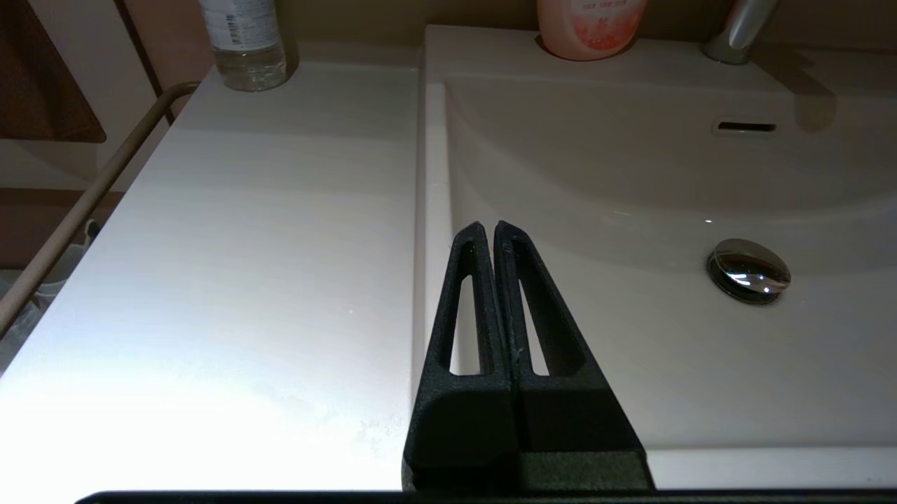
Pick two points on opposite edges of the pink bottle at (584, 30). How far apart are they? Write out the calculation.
Actual size ≈ 9.2 cm
Endpoints: (540, 30), (635, 30)
Size in the image = 635 - 540 = 95 px
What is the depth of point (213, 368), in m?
0.26
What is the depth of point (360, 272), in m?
0.32
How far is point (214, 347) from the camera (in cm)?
27.2
